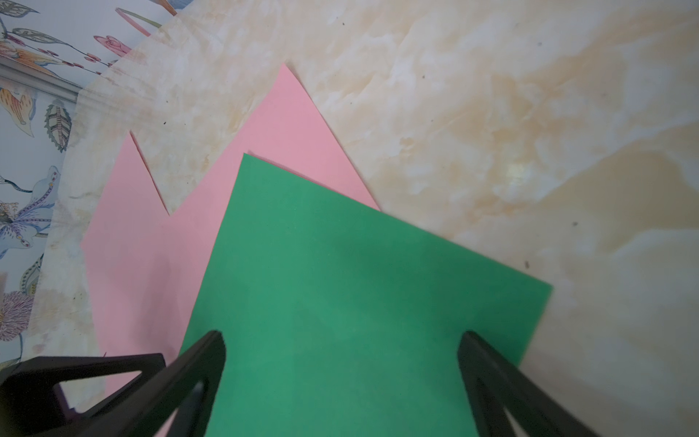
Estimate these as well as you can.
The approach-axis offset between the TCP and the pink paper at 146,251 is 142 millimeters.
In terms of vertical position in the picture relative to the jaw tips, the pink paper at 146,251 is further up.
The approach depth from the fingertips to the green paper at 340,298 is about 31 millimeters.
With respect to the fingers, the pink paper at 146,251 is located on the left.
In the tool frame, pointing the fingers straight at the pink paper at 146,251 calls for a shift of 201 millimeters to the left and 59 millimeters down.
